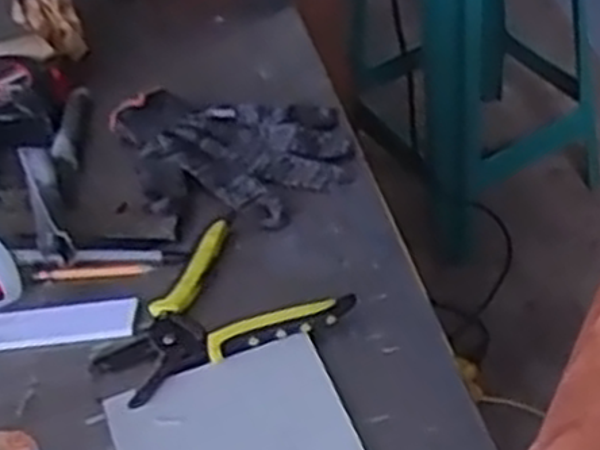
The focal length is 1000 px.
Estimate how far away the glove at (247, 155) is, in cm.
78.7
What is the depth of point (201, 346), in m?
0.67
